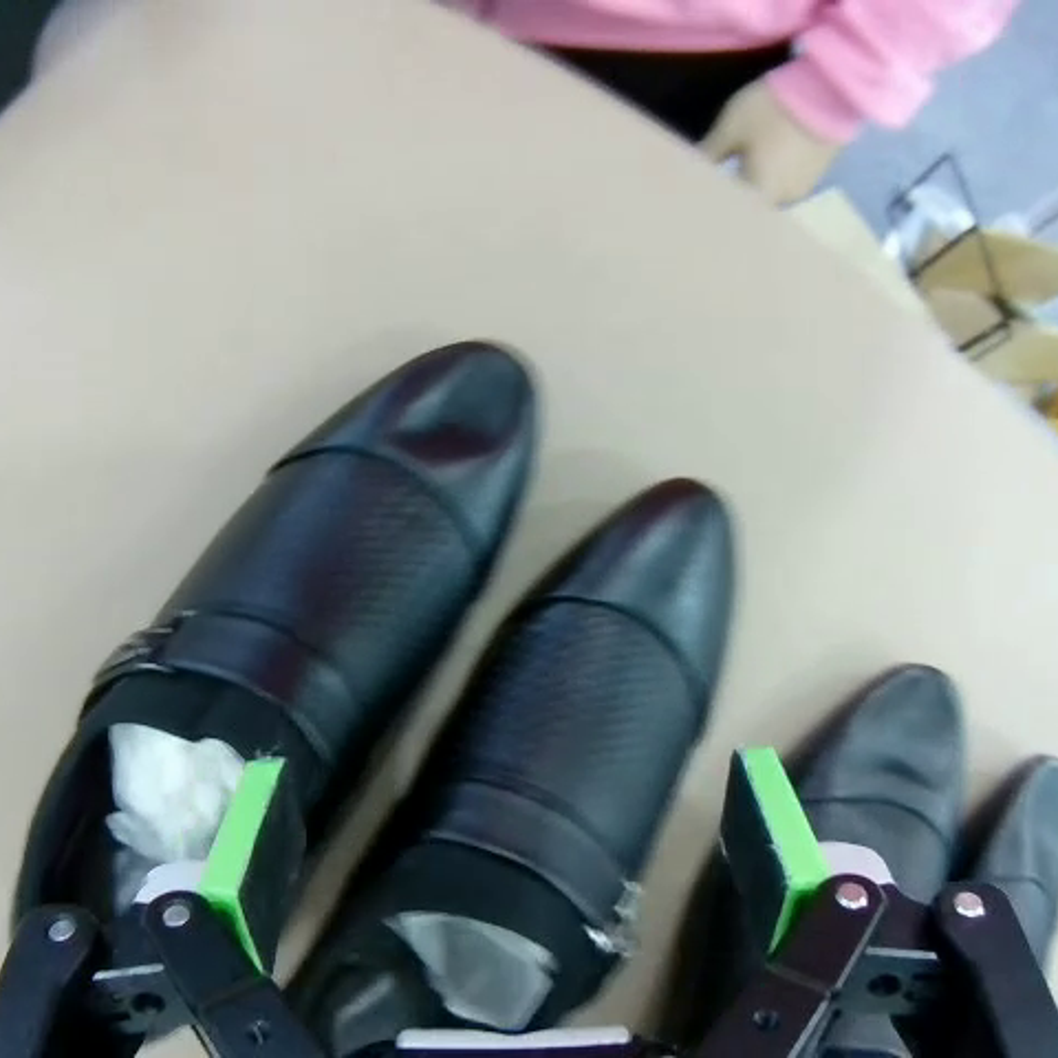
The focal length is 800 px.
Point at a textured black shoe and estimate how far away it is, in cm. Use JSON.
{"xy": [483, 915], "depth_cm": 18.4}
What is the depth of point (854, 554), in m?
0.327
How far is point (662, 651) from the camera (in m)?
0.257
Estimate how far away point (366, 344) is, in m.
0.311
